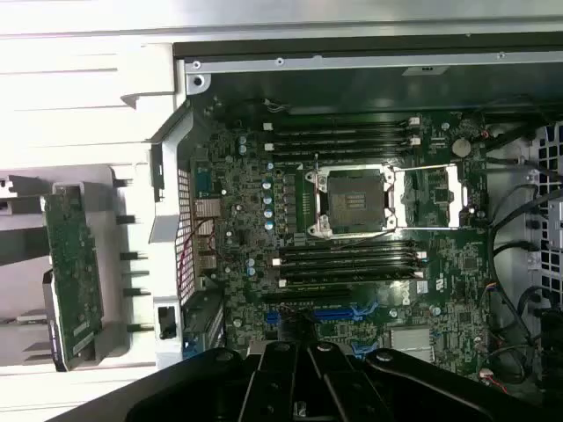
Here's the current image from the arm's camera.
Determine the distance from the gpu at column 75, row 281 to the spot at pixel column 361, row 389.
around 31.3 centimetres

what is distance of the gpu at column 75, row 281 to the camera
around 31.5 centimetres

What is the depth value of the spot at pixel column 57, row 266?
around 29.4 centimetres

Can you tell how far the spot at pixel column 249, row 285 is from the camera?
around 36.1 centimetres

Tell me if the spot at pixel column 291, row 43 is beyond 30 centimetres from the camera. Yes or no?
no

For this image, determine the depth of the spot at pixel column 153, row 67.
around 20.4 centimetres

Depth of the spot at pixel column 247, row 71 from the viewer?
around 20.8 centimetres

